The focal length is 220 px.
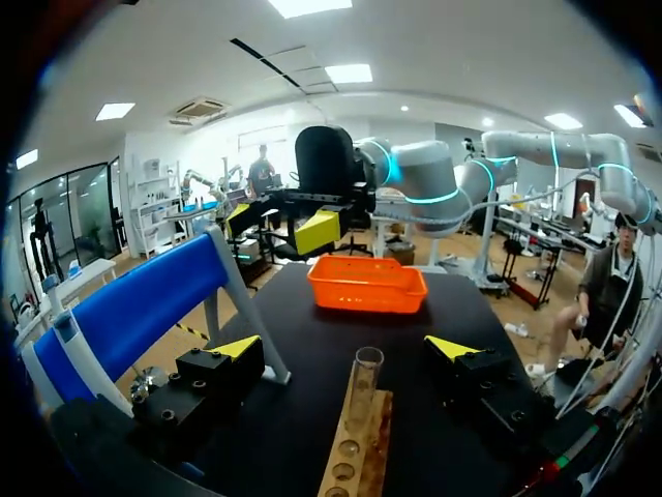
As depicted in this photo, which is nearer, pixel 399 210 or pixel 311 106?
pixel 399 210

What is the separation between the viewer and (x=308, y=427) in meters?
0.26

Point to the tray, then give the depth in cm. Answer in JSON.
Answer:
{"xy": [367, 285], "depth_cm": 49.6}

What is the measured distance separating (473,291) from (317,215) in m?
0.64

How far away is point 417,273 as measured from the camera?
1.962 feet

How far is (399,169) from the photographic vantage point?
1.120 ft

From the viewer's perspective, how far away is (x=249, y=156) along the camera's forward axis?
16.904 ft

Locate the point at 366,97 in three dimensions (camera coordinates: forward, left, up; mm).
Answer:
(3087, -442, 2832)

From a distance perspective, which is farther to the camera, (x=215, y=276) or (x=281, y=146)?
(x=281, y=146)

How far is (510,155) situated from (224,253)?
70.4cm

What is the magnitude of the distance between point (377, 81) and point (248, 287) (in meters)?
3.41

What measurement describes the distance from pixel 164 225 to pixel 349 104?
431.1cm

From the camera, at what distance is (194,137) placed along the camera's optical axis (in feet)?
12.54

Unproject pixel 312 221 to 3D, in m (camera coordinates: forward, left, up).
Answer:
(0.173, 0.023, 0.030)

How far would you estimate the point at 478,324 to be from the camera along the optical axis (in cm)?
46.4

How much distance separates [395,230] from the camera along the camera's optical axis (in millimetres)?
3841

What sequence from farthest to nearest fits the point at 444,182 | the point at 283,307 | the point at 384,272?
the point at 384,272 > the point at 283,307 > the point at 444,182

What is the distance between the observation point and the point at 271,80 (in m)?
2.28
